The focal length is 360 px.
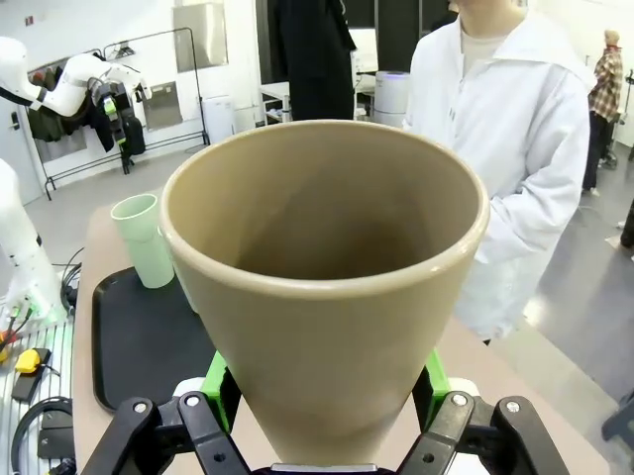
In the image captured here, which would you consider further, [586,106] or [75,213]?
[75,213]

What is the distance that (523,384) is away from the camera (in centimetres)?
41.6

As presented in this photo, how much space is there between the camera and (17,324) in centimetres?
67.0

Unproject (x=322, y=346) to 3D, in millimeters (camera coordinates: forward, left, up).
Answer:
(66, -1, -19)

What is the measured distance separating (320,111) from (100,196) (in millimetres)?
2400

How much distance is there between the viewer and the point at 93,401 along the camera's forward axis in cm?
41.2

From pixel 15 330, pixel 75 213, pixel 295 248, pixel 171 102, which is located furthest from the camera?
pixel 171 102

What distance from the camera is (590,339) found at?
4.866 feet

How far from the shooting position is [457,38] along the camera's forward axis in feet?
1.888

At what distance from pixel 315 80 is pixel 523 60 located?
1.798m

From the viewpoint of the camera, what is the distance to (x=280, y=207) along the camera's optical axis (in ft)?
0.403

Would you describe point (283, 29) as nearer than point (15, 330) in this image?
No

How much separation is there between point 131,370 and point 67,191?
3.928 m

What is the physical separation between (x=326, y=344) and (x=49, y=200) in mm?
4375

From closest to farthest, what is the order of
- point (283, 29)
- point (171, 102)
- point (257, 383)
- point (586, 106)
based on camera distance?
point (257, 383), point (586, 106), point (283, 29), point (171, 102)

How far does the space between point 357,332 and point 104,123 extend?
4063 mm

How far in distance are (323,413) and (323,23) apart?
2303mm

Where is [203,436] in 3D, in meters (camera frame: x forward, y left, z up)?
(0.083, 0.031, -0.050)

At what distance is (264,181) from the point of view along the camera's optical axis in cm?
11.5

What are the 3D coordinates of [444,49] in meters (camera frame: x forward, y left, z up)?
(0.615, -0.251, 0.399)

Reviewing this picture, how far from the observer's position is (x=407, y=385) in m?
0.093

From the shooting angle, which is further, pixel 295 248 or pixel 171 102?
pixel 171 102

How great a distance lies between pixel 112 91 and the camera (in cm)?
71.3
